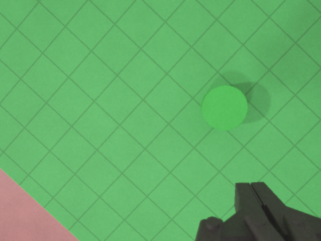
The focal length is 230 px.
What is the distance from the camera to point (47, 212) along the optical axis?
0.227m

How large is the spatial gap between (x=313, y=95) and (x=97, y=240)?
0.236 m

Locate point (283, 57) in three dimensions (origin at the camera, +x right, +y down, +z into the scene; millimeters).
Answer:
(106, -54, 190)

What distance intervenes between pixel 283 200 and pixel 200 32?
0.166 meters

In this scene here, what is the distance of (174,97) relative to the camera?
0.204 metres

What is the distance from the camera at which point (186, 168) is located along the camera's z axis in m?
0.207

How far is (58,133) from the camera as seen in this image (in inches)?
8.65

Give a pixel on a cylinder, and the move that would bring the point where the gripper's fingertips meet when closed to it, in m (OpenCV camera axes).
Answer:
(224,107), offset (0.010, -0.043, 0.074)

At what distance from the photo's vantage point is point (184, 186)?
209 mm

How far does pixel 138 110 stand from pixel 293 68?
0.141 m

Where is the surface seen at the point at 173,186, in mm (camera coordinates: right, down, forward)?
(12, 61, 210)

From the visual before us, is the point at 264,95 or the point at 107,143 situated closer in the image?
the point at 264,95

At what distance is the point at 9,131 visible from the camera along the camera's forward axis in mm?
225

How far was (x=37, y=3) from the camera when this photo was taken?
0.213m

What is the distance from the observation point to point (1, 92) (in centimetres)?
22.3

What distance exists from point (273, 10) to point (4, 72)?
0.245 m
